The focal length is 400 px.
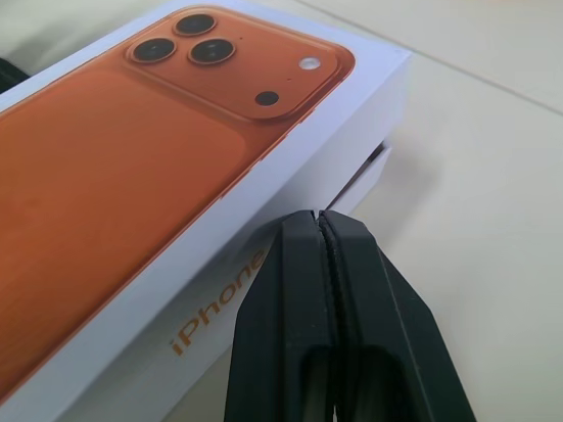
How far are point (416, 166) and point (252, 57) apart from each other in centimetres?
8.5

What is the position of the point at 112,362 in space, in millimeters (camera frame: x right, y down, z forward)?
(-29, 26, 69)

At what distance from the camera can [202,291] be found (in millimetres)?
83

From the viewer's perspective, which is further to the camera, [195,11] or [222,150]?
[195,11]

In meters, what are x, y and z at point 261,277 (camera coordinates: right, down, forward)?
(-0.004, 0.012, 0.075)

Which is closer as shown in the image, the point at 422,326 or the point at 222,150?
the point at 422,326

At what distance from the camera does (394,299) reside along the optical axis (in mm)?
65

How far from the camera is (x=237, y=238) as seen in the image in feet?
0.275

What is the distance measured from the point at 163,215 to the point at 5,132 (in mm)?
60

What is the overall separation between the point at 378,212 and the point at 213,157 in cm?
7.8

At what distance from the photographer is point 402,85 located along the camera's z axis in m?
0.122

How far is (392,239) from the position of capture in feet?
0.473

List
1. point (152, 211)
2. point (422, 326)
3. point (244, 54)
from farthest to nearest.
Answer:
point (244, 54)
point (152, 211)
point (422, 326)

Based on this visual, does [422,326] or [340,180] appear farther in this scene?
[340,180]

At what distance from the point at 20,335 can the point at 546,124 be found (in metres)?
0.231

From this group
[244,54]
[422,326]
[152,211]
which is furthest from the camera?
[244,54]

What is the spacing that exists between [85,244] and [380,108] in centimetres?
8.5

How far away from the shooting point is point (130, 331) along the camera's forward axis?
7.2 centimetres

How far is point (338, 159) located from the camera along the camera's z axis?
4.23 inches

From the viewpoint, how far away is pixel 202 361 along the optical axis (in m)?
0.098

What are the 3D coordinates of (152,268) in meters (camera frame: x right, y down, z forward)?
(-0.025, 0.011, 0.079)

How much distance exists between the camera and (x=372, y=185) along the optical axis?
6.10 inches
